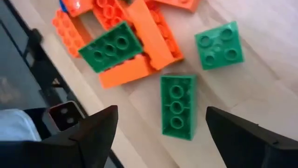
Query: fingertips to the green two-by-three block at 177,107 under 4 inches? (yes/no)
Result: Yes.
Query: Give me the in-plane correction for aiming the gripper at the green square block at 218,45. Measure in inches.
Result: Getting the TCP in line with the green square block at 218,45 takes 1.8 inches to the right and 1.7 inches up.
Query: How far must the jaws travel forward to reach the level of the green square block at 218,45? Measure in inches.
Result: To be level with the green square block at 218,45, the gripper must still advance 1.1 inches.
